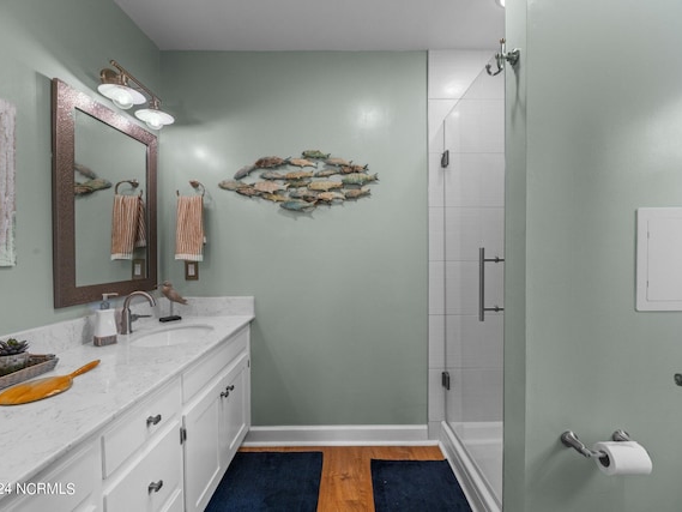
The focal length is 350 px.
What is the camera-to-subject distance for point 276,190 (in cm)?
227

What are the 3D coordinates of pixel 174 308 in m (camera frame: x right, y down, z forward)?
(-1.06, 0.34, 2.28)

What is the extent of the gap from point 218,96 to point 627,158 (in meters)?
2.19

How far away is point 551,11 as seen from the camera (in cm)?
107

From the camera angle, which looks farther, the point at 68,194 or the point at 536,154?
the point at 68,194

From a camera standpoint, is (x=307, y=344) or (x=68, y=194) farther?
(x=307, y=344)

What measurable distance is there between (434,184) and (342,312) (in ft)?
3.35

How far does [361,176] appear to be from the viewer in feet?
7.40

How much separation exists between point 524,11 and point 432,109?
119 centimetres

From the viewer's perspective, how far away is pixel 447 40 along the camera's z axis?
84.6 inches

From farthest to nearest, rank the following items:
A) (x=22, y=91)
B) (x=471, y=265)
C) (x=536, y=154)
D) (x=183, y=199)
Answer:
(x=183, y=199) > (x=471, y=265) > (x=22, y=91) > (x=536, y=154)

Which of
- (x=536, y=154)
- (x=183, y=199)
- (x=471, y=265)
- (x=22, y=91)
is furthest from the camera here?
(x=183, y=199)

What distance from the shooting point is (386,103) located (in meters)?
2.27

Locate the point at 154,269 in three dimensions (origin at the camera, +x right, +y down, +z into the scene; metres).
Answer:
(-1.13, 0.08, 2.18)

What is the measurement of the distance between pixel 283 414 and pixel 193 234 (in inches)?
50.3

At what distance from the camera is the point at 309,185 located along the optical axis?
7.43 ft

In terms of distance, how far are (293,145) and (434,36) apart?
1.08 m

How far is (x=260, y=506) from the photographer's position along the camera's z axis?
175cm

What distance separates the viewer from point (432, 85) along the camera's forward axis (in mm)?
2252

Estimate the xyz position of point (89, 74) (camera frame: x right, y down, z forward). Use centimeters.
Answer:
(-119, -85, 170)

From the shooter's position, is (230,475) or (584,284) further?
(230,475)

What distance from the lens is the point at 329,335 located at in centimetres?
230

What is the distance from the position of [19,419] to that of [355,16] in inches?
86.6
